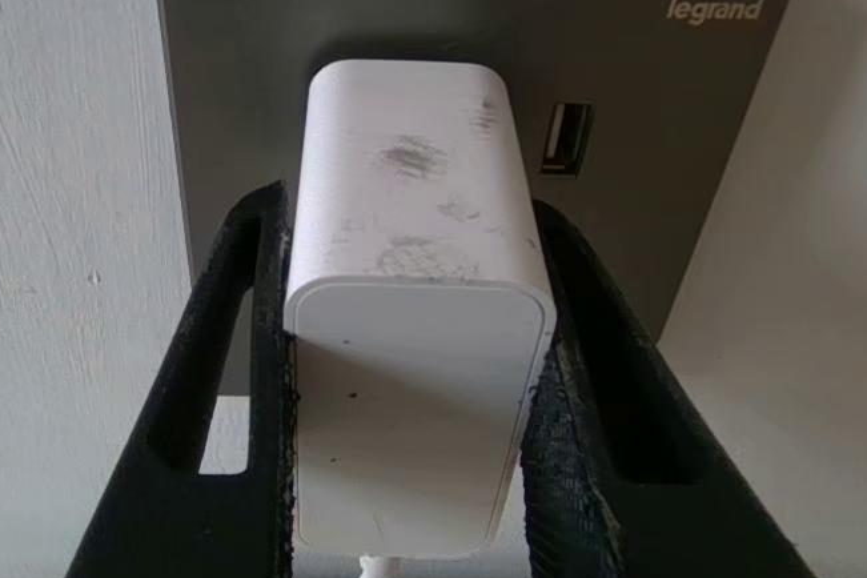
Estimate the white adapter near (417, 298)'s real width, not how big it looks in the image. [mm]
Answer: Roughly 29 mm.
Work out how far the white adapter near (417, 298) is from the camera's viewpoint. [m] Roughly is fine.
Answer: Roughly 0.09 m.
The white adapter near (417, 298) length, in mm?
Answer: Roughly 70 mm.
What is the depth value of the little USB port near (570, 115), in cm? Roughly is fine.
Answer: Roughly 13 cm.
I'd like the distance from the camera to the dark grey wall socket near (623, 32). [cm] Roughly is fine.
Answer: Roughly 12 cm.
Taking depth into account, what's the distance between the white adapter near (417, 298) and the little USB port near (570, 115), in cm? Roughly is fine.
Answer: Roughly 5 cm.
